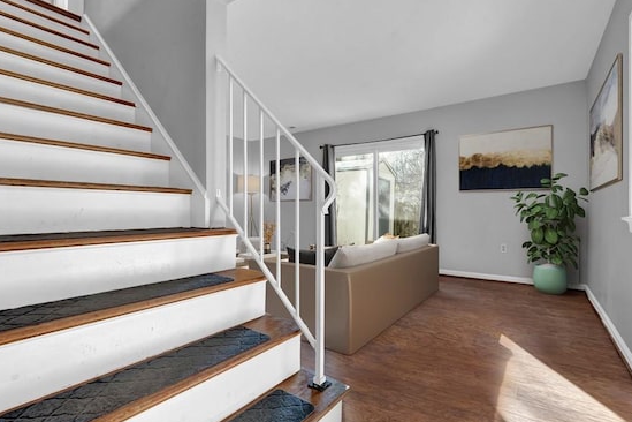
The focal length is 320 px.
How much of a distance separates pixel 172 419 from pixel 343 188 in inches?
212

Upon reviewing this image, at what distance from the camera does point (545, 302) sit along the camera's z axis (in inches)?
131

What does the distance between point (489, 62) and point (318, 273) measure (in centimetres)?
331

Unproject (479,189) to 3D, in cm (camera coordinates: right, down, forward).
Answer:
(241, -31, 458)

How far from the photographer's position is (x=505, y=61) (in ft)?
11.1

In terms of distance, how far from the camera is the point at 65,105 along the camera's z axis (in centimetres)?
204

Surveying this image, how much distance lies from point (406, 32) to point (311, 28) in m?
0.86

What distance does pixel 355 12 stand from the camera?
8.57 ft

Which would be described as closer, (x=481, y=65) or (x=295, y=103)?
(x=481, y=65)

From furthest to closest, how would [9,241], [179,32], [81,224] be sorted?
[179,32], [81,224], [9,241]

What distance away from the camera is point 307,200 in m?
6.70

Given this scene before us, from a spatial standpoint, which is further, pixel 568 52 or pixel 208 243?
pixel 568 52

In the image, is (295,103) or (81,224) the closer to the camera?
(81,224)

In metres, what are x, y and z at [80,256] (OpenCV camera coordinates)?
(-0.87, 0.17, 1.25)

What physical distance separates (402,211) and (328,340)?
359 cm

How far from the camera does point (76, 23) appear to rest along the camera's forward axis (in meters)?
3.10

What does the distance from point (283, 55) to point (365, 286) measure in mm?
2537

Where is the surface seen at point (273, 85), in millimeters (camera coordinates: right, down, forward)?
(-542, -1635, 4287)

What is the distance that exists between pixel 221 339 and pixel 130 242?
0.54m

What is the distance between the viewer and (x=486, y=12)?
2.53 meters

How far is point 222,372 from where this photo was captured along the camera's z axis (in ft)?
3.75

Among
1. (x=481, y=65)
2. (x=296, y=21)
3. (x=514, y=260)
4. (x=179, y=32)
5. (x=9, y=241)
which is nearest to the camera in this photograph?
(x=9, y=241)

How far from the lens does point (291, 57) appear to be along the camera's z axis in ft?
11.3
